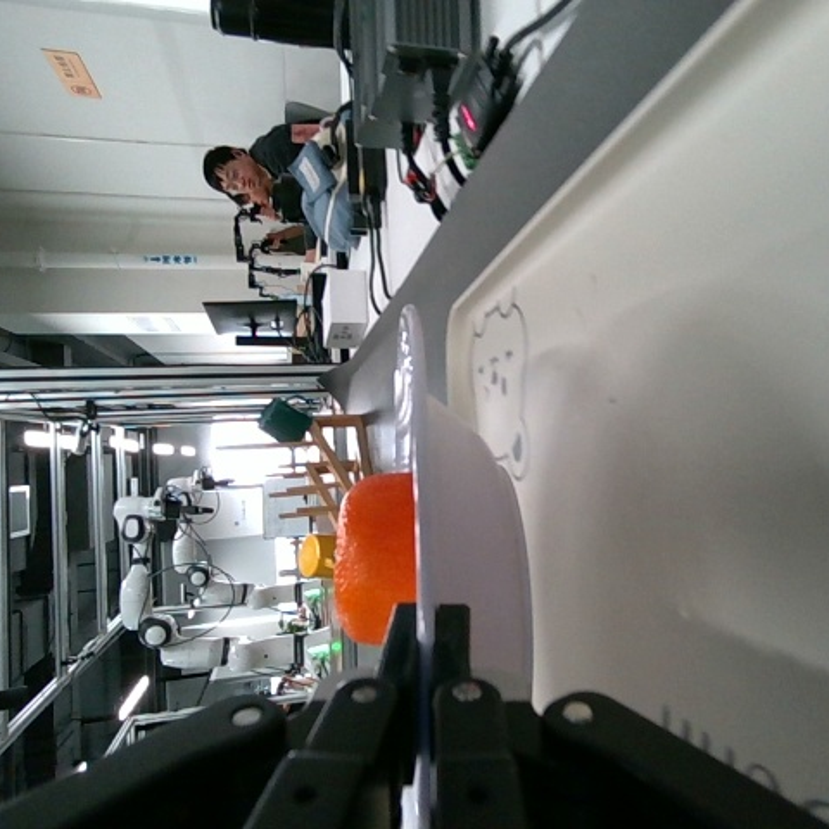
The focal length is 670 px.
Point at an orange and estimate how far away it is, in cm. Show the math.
Pixel: (375, 536)
Opposite edges: (374, 474), (374, 645)
Apparent size = 645 − 474 = 171 px
Physical size ≈ 5.6 cm
Distance = focal length × physical size / apparent size = 670 × 5.6 / 171 = 21.9 cm
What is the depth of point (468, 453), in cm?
19.5
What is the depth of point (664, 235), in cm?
20.0
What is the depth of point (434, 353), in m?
0.553
